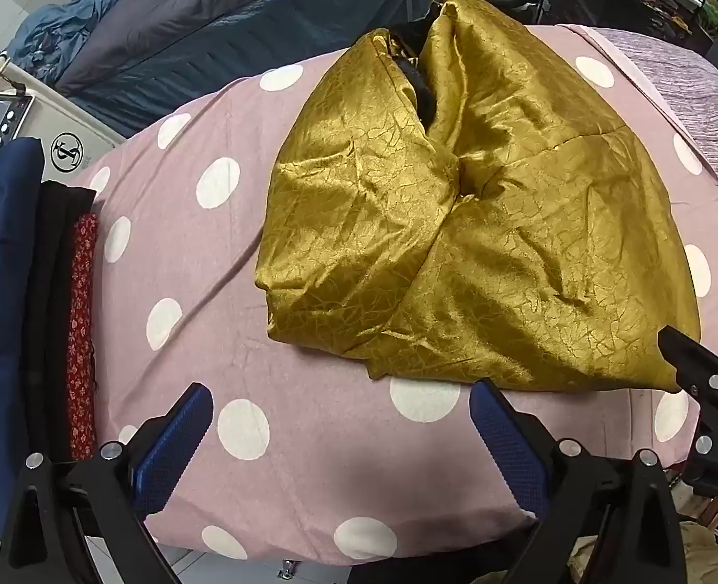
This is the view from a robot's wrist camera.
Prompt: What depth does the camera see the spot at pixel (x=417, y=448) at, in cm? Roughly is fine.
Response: 30

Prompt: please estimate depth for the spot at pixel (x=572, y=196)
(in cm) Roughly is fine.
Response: 19

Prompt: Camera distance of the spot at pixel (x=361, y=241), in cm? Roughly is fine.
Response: 24

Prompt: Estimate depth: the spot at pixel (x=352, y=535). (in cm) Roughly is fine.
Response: 29

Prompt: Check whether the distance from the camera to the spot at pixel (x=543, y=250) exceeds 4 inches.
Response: yes

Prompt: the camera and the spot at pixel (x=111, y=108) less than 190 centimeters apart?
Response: yes

